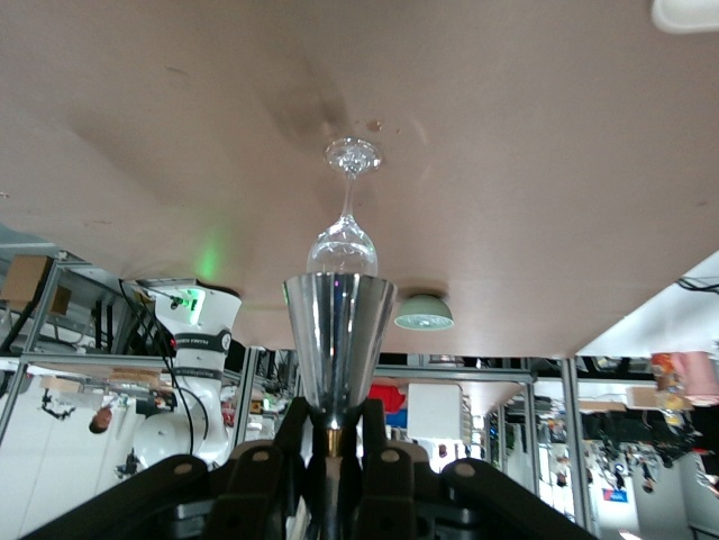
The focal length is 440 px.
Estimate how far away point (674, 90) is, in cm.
39.6
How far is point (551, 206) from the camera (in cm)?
59.8
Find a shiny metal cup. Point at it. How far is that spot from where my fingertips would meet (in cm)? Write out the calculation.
Where the fingertips would meet: pixel (335, 439), depth ≈ 16.4 cm
Shiny metal cup: pixel (340, 312), depth ≈ 14.0 cm
Forward = object depth − fingertip depth = 14.0 − 16.4 = -2.4 cm
Right of the fingertips ≈ 0.3 cm
Down from the fingertips ≈ -5.0 cm
Distance = √(forward² + right² + down²) = √((-2.4)² + 0.3² + (-5.0)²) = 5.6 cm
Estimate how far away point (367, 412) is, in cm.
14.7
